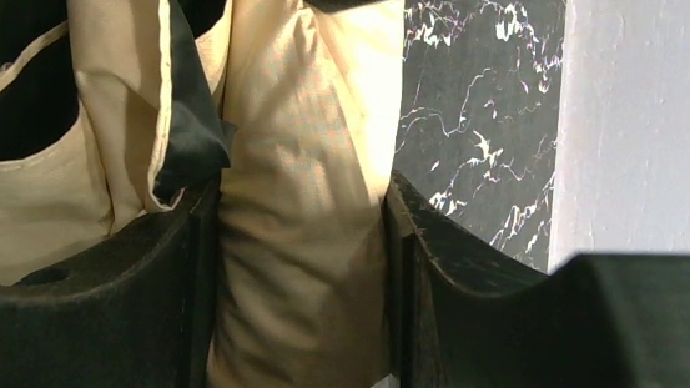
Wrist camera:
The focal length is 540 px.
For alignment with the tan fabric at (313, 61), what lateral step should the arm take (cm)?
0.4 cm to the right
